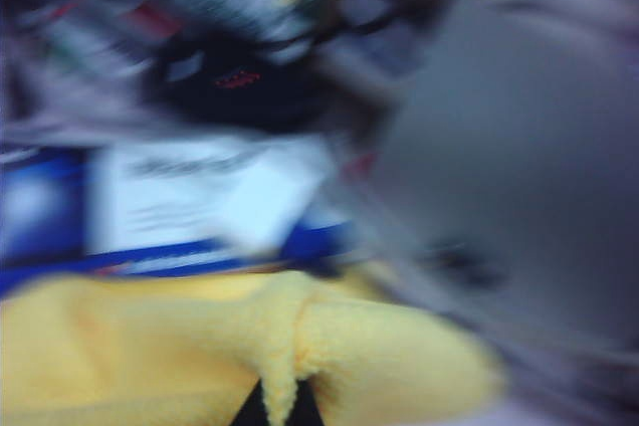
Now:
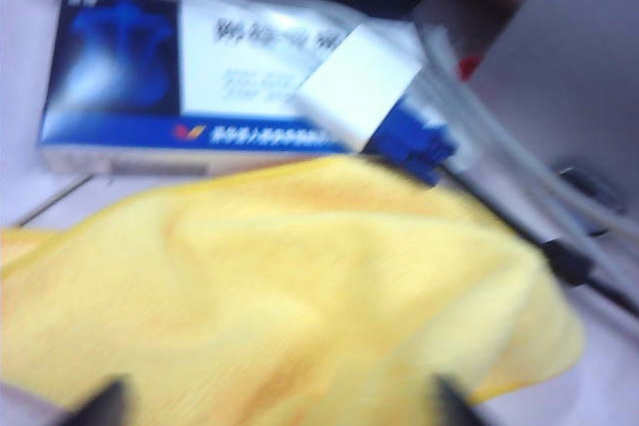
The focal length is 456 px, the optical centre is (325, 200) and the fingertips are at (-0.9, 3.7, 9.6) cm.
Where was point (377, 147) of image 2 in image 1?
[290, 252]
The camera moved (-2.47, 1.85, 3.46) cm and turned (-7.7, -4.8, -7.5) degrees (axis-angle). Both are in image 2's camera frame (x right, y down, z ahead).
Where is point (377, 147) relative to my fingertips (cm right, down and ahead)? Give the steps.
In image 1: (290, 252)
Lens distortion: small
With the camera's turn undone = (290, 252) rotated by (7.7, 4.8, 7.5) degrees = (326, 188)
Shift in x = 326 - 377 = -51 px
Pixels from centre = 326 - 325 = 1 px
Depth = (focal length * move right - pixels from centre * move ahead) / shift = (456 * (-2.47) - 1 * 3.46) / (-51) = (-1126.32 - 3.46) / (-51) = -1129.78 / (-51) = 22.2 cm
Right of the camera = (x - centre x) * depth / focal length = (377 - 325) * 22.2 / 456 = 2.5 cm
Down from the camera = (y - centre y) * depth / focal length = (147 - 200) * 22.2 / 456 = -2.6 cm
Offset = (right, down, depth) - fingertips = (2.5, -2.6, 22.2) - (-0.9, 3.7, 9.6) = (3.4, -6.3, 12.6) cm
Between the fingers? no
